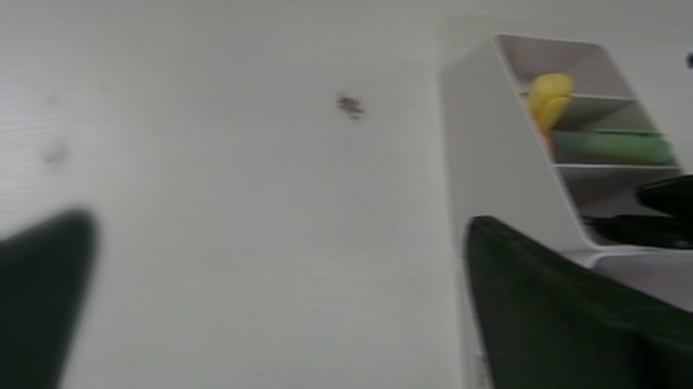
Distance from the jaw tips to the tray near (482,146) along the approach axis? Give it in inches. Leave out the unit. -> 7.0
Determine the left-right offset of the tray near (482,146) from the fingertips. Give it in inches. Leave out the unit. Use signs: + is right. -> 4.9
